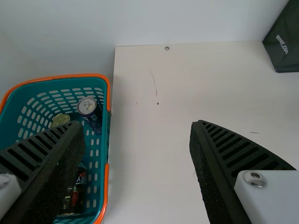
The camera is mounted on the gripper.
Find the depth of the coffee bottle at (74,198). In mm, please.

466

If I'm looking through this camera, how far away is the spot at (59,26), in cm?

52.7

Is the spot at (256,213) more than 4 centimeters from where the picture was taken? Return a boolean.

true

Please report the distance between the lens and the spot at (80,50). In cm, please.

60.8

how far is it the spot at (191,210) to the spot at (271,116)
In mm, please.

315

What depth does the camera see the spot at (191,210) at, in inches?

15.1

